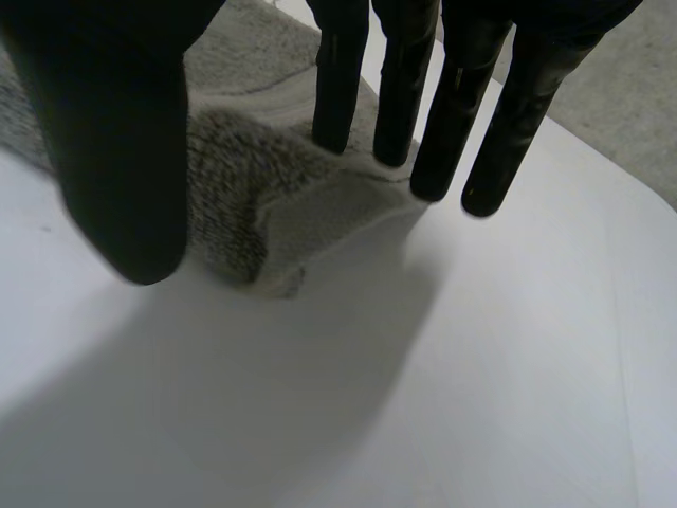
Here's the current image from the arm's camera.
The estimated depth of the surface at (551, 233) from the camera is 0.287 m.
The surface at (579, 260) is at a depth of 0.279 m.
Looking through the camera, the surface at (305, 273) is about 0.161 m away.
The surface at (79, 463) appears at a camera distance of 0.092 m.
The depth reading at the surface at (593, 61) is 0.529 m.
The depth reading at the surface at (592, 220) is 0.349 m.
